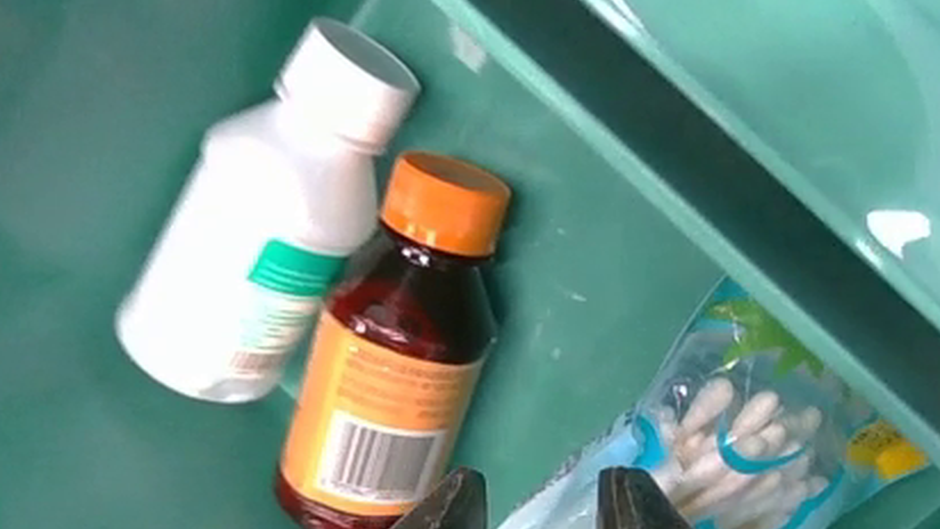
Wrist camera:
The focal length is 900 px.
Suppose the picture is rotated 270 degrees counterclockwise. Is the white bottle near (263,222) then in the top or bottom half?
Top
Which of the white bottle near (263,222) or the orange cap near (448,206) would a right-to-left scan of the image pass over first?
The orange cap
